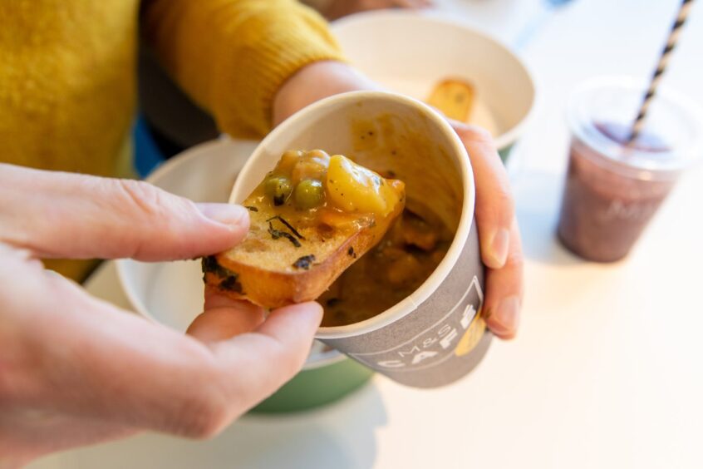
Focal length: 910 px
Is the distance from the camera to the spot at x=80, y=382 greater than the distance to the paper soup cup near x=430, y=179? No
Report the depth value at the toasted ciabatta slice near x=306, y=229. 304 mm
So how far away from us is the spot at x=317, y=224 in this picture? 305 mm
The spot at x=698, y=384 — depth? 415 mm
